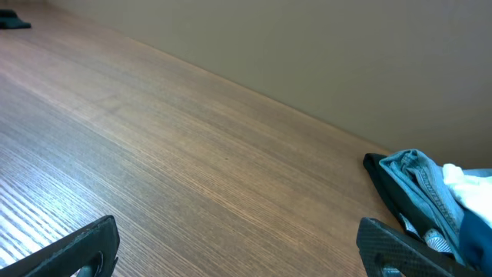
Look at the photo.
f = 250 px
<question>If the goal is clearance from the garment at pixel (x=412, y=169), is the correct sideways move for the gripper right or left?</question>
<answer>Left</answer>
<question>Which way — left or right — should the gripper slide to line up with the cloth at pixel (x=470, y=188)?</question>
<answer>Right</answer>
